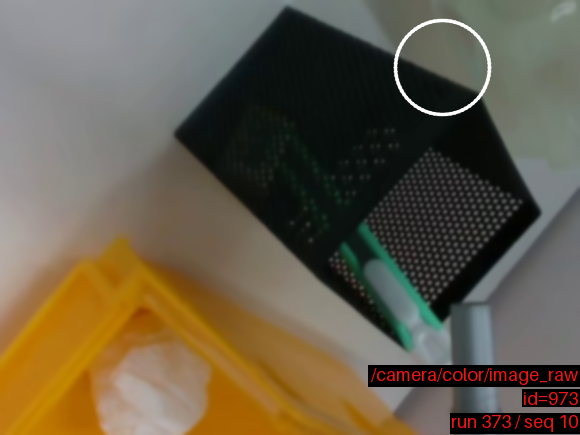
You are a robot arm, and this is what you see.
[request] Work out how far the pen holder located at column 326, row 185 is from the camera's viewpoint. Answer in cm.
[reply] 19.3
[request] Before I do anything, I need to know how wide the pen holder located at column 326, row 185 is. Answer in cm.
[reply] 7.0
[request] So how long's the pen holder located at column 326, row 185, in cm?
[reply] 12.9
